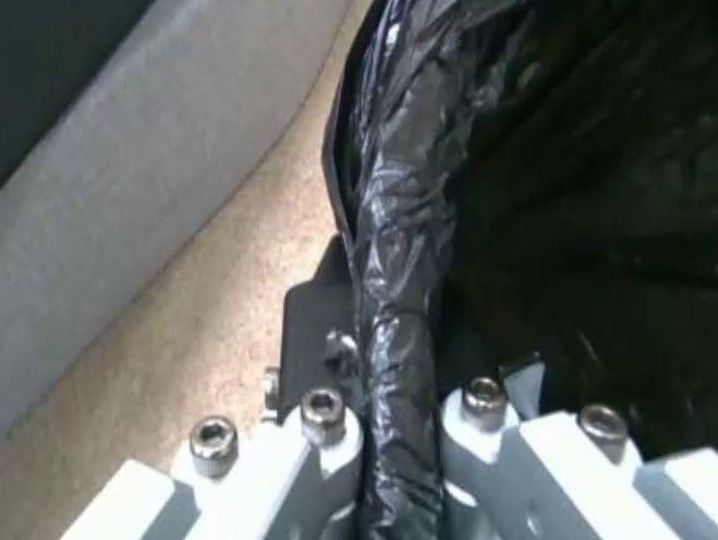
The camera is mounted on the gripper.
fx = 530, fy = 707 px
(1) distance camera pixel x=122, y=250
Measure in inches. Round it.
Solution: 19
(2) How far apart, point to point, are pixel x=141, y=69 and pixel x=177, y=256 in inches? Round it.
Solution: 6
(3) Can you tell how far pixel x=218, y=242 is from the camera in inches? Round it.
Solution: 21
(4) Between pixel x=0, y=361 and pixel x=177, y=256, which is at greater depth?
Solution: pixel x=177, y=256
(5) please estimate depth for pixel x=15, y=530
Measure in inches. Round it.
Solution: 16
